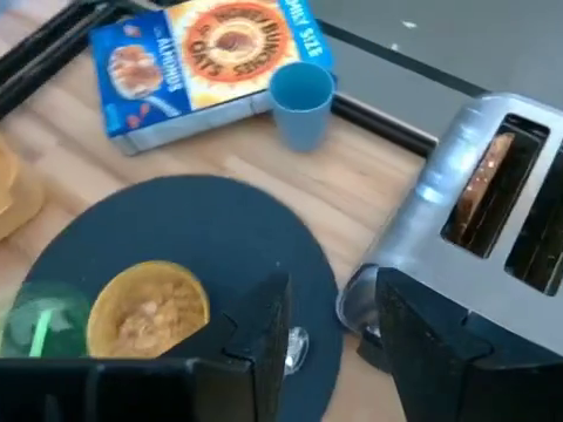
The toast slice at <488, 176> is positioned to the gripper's right.
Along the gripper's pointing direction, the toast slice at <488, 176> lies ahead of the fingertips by 18.8 cm.
